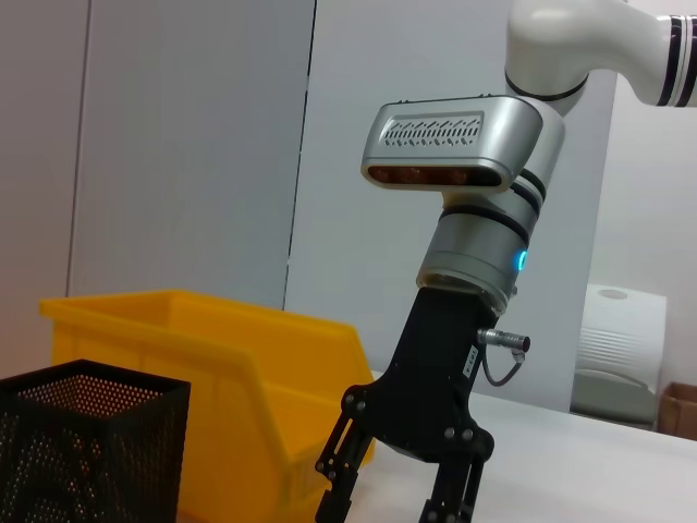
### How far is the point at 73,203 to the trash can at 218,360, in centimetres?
26.0

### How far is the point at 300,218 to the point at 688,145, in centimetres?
232.3

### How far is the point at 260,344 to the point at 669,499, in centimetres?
36.7

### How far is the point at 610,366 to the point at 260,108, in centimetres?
227.7

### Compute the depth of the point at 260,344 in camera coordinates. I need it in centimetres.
54.5

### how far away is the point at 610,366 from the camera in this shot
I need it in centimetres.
268.4

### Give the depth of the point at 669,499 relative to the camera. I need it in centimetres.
56.3

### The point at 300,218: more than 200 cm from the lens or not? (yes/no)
no

